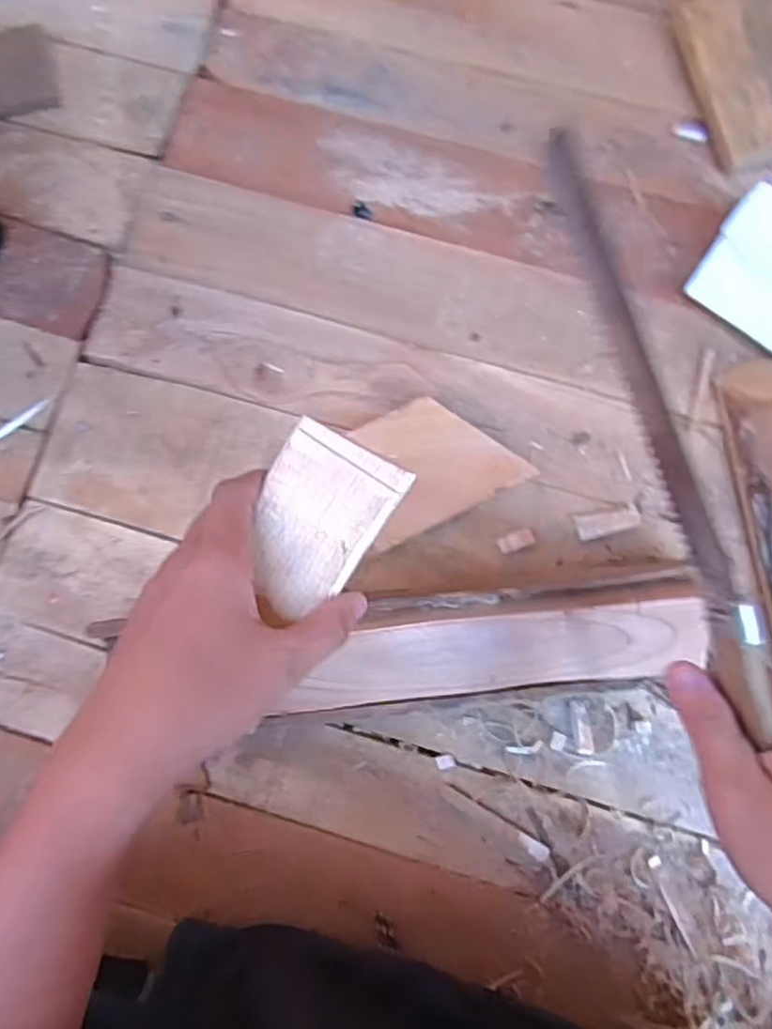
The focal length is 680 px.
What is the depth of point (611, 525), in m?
0.512
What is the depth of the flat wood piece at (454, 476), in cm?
52.3
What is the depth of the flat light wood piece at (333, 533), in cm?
31.7
